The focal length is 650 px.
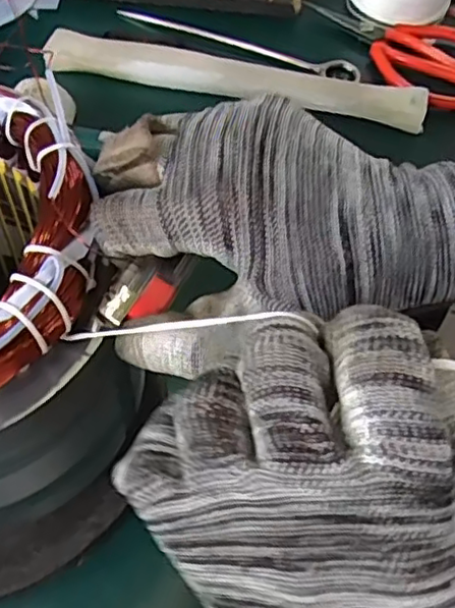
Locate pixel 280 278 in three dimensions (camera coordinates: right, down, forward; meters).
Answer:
(0.017, -0.009, 0.218)

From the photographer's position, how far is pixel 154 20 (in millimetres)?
544

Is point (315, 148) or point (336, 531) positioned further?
point (315, 148)

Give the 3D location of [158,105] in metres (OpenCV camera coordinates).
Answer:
(-0.057, -0.164, 0.523)

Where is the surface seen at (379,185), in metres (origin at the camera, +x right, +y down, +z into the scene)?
(0.054, -0.043, 0.235)

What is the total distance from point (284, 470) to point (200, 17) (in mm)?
488

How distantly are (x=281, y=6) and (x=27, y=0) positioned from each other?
0.750ft

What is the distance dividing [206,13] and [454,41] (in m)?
0.210

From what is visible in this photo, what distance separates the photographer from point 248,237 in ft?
0.696

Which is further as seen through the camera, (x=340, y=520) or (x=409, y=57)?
(x=409, y=57)

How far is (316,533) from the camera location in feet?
0.493

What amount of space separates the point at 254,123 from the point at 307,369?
0.104m

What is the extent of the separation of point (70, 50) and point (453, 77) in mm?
306

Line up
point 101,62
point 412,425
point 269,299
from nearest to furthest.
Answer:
1. point 412,425
2. point 269,299
3. point 101,62

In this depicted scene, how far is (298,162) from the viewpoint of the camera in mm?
224

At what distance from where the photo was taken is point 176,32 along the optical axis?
528 mm

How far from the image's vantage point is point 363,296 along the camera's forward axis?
23.1 cm

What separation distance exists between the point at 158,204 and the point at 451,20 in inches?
17.94

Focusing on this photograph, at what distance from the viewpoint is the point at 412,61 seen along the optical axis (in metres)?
0.522

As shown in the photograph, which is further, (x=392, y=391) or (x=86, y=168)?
(x=86, y=168)

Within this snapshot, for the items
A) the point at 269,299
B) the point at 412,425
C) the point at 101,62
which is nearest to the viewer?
the point at 412,425

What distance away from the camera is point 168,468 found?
16.7 cm

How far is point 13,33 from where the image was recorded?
545 millimetres
